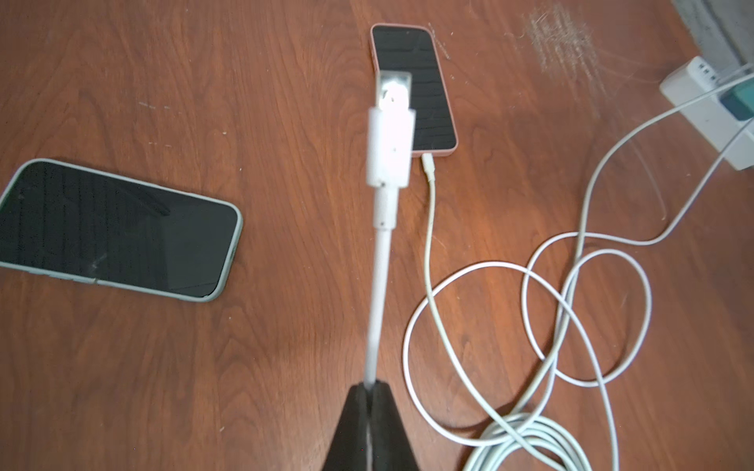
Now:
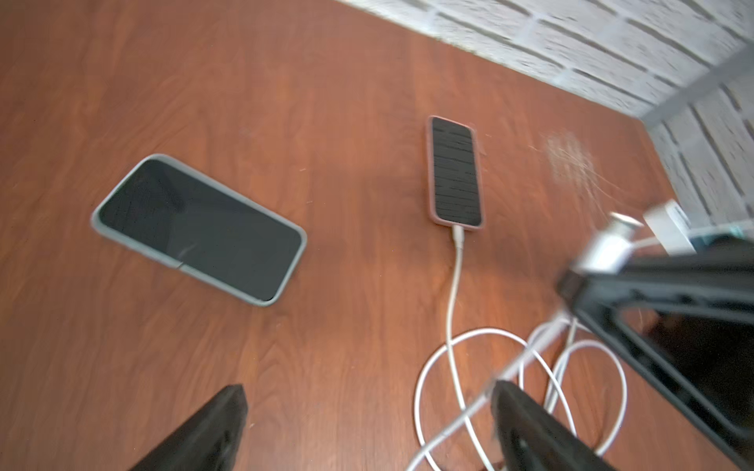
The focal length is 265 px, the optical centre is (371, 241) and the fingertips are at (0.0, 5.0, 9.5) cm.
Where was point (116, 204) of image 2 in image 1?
[3, 228]
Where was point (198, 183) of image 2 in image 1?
[92, 180]
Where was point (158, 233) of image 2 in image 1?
[60, 251]
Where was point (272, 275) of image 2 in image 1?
[211, 264]
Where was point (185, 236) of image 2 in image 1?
[94, 247]
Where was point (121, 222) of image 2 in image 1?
[15, 248]
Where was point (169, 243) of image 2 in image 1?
[74, 259]
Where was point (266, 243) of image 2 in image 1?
[195, 231]
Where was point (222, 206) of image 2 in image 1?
[130, 200]
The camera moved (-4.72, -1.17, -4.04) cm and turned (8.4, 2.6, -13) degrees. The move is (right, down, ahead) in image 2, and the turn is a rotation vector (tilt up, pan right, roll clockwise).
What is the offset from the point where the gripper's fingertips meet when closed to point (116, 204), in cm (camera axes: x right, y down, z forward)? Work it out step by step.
Match in image 1: (3, 228)
Lens distortion: small
Corrected for the turn = (3, 228) rotated by (-8.4, -2.6, 13) degrees = (-18, 179)
Shift in x = -18 - 116 = -134 px
Pixels from centre = -18 - 371 = -389 px
Depth = (focal length * move right - pixels from centre * move ahead) / shift = (265 * (-4.72) - (-389) * (-4.04)) / (-134) = (-1250.8 - 1571.56) / (-134) = -2822.36 / (-134) = 21.1 cm
Right of the camera: about -20.4 cm
Down from the camera: about -2.8 cm
From the fingertips = (right, down, depth) - fingertips = (-20.4, -2.8, 21.1) - (0.0, 5.0, 9.5) = (-20.4, -7.8, 11.6) cm
Is that point where the fingertips would close? no
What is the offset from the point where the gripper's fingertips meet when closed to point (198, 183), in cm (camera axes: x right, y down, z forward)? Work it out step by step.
Match in image 1: (92, 180)
Lens distortion: small
Corrected for the turn = (92, 180) rotated by (-8.4, -2.6, 13) degrees = (95, 155)
Shift in x = 95 - 198 = -103 px
Pixels from centre = 95 - 371 = -276 px
Depth = (focal length * move right - pixels from centre * move ahead) / shift = (265 * (-4.72) - (-276) * (-4.04)) / (-103) = (-1250.8 - 1115.04) / (-103) = -2365.84 / (-103) = 23.0 cm
Right of the camera: about -15.0 cm
Down from the camera: about -4.7 cm
From the fingertips = (right, down, depth) - fingertips = (-15.0, -4.7, 23.0) - (0.0, 5.0, 9.5) = (-15.0, -9.7, 13.5) cm
Is that point where the fingertips would close? no
